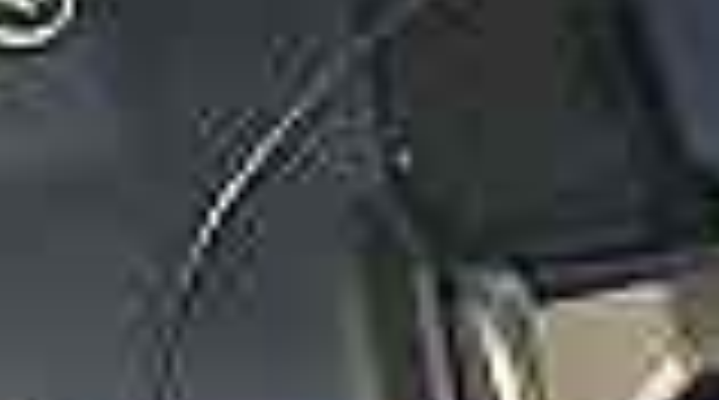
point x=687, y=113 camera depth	19.8 inches
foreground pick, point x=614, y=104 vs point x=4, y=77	point x=4, y=77
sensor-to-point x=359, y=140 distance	17.9 inches
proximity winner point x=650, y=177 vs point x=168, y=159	point x=168, y=159
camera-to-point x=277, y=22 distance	18.6 inches
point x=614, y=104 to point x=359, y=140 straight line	7.4 inches
